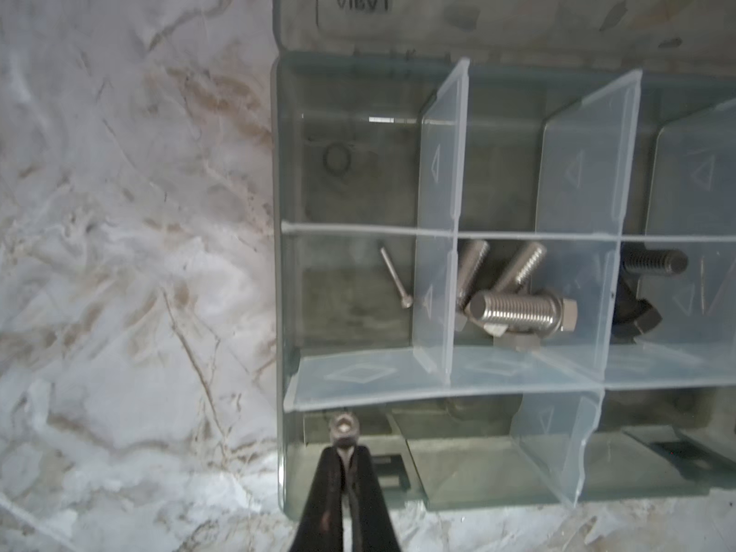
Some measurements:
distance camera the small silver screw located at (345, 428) approximately 0.091 m
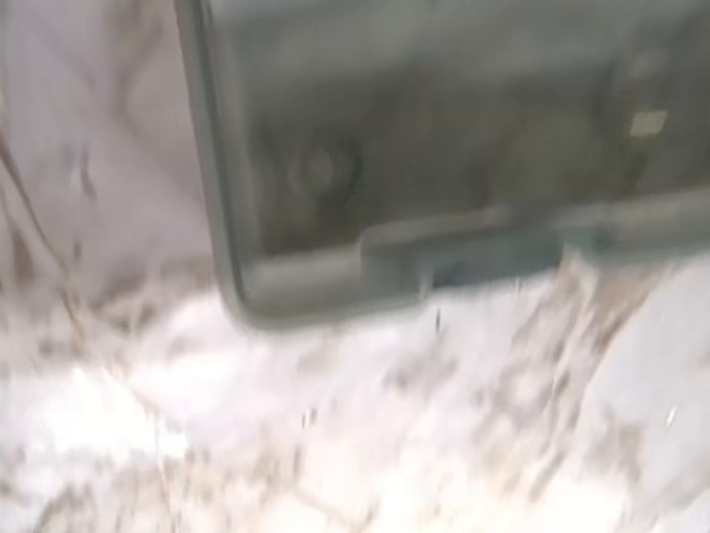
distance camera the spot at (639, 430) approximately 0.187 m
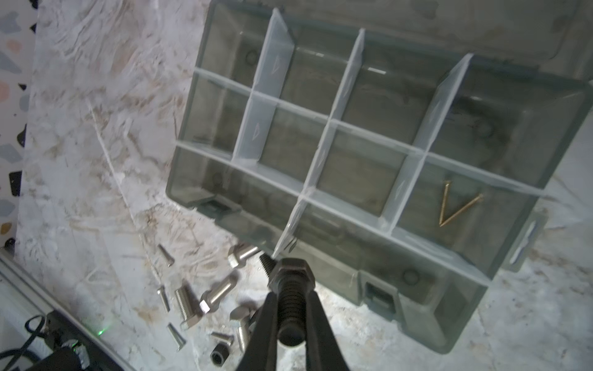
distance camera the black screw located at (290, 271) approximately 0.104 m
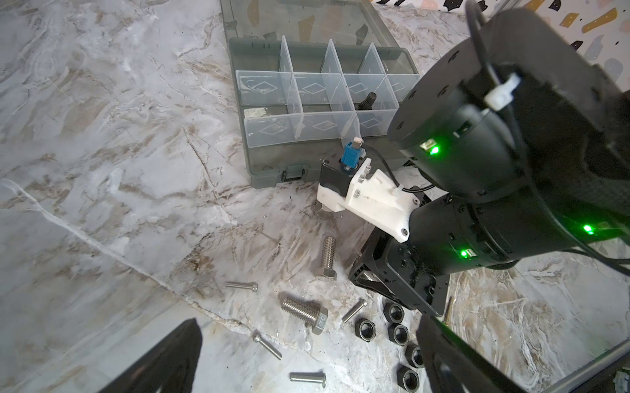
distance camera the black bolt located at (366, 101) approximately 0.361 m
